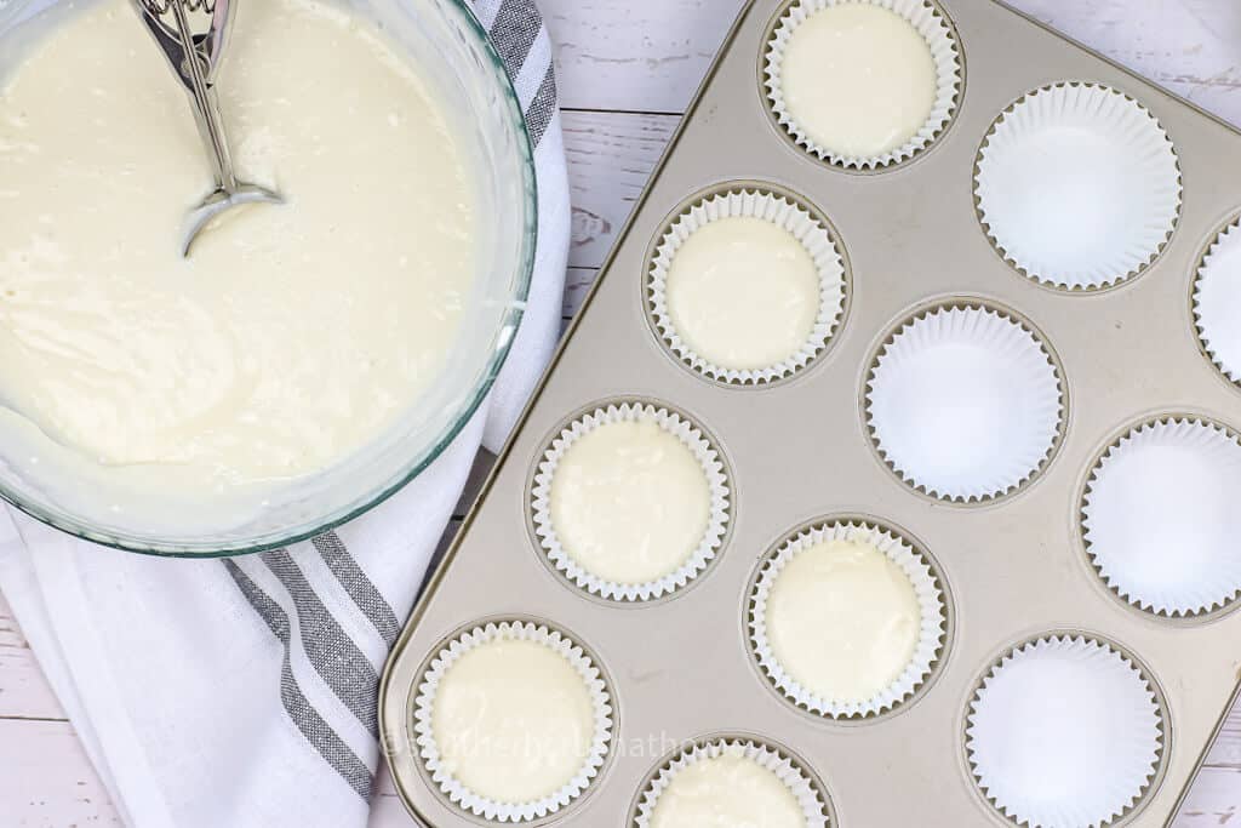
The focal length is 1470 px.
Find the depth of the fluted paper liner at (1079, 186).
50.1 centimetres
What distance separates the pale yellow batter at (842, 620) from the camera?
49.8 centimetres
how far away is the fluted paper liner at (1079, 186) from the pale yellow batter at (842, 620)
16.8 centimetres
How far off is the spot at (1050, 506) from the spot at (908, 657)?
6.9 centimetres
What's the as-the-crow-flies distance from the spot at (130, 604) to the spot at (518, 502)?
13.9 centimetres
Does the spot at (518, 502) fall at a range of less than 20 centimetres from the camera? Return a boolean.
false
Camera distance of the spot at (908, 657)?
49.4 centimetres
Report the depth value at the spot at (130, 604).
50.2 centimetres
